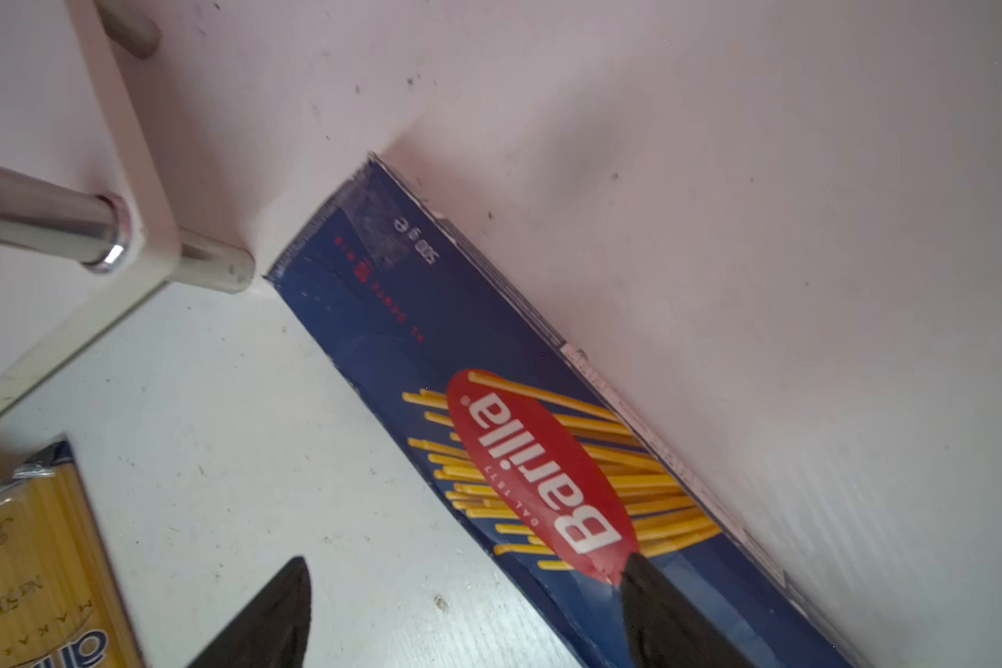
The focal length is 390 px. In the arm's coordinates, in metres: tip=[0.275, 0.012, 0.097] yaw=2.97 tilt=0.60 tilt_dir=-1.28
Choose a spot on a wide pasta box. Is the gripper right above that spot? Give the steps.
Wide pasta box: at (565, 488)
Going straight down, the gripper lands at: (494, 509)
Offset right in the picture ≈ 0.025 m
Offset up in the picture ≈ 0.009 m
Picture right, in the arm's axes = (cos(yaw), sin(yaw)) = (cos(2.97), sin(2.97)) = (-0.985, 0.171)
Picture up, in the arm's axes = (-sin(yaw), cos(yaw)) = (-0.171, -0.985)
Move = offset right · picture right + offset up · picture up = 0.025 · (-0.985, 0.171) + 0.009 · (-0.171, -0.985) = (-0.026, -0.005) m
Target = tip + move = (0.275, 0.012) + (-0.026, -0.005) = (0.249, 0.007) m
Distance to move = √((-0.026)² + (-0.005)²) = 0.026 m
Lined up (within 0.02 m)? 0.026 ≥ 0.02, so no
